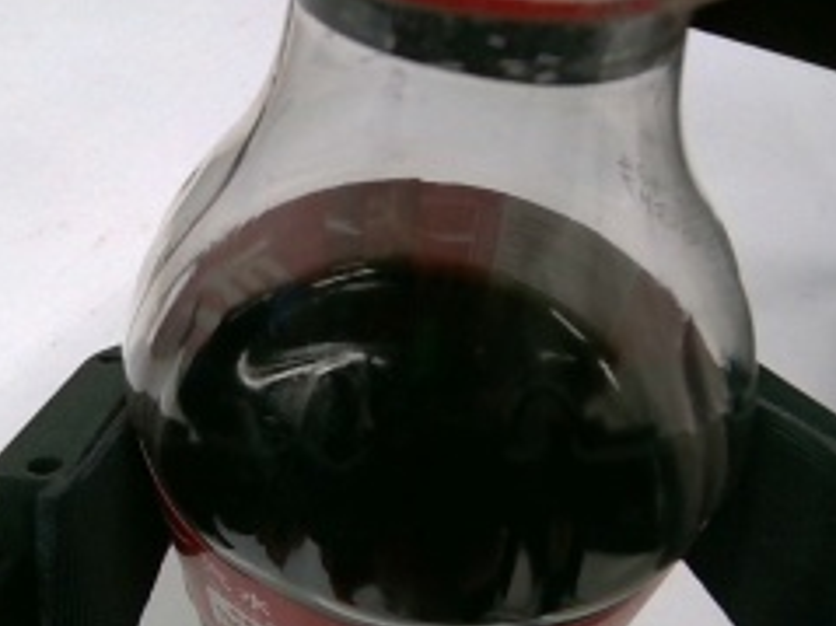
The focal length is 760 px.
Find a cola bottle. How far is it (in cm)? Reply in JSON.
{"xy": [438, 344], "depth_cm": 6.6}
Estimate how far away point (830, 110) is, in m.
0.385
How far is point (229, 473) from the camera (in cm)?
7.3
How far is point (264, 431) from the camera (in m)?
0.070
